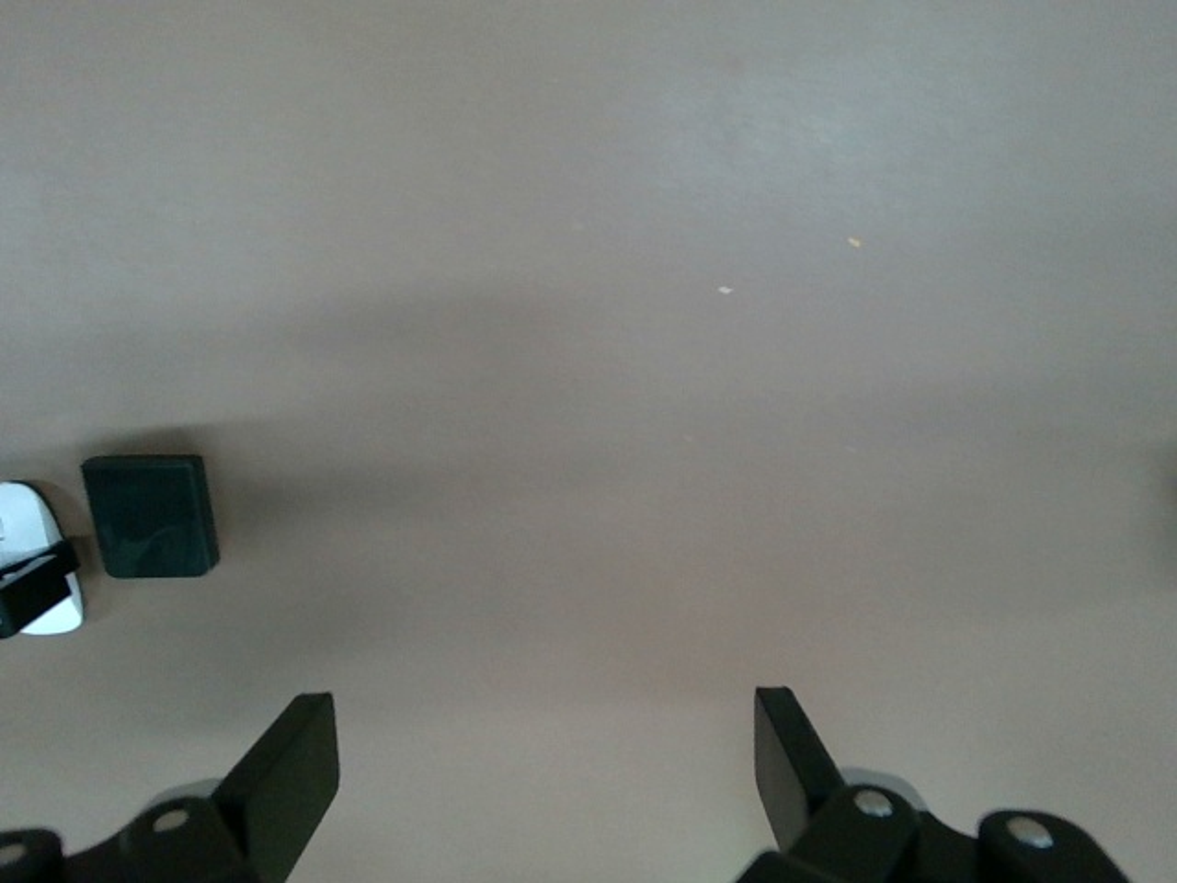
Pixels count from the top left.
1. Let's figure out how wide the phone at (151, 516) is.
Approx. 7.5 cm
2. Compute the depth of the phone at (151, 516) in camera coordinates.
Approx. 46.3 cm
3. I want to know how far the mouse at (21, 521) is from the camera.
Approx. 46.3 cm
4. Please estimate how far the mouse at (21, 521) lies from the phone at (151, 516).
Approx. 8.6 cm
